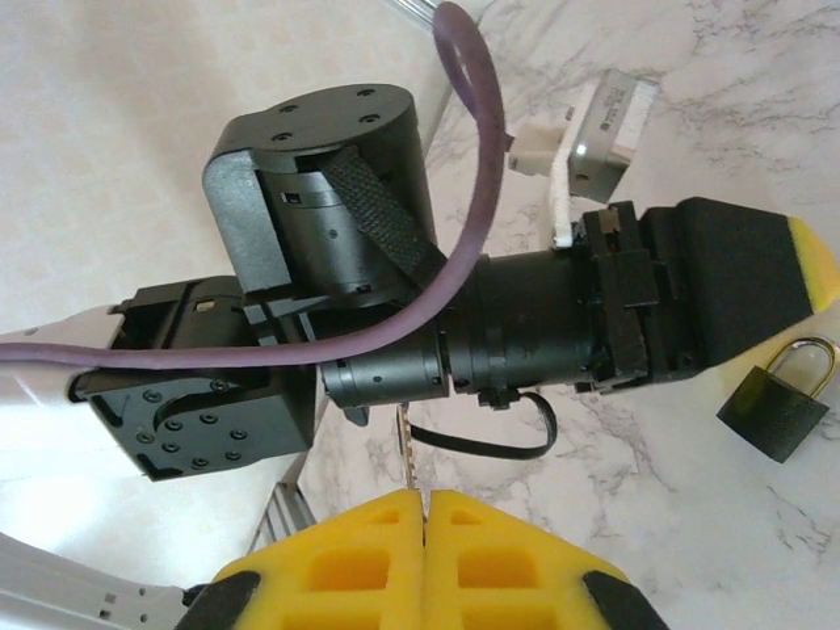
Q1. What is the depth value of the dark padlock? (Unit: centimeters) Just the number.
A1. 20.6

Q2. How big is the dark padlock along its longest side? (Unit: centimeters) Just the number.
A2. 5.1

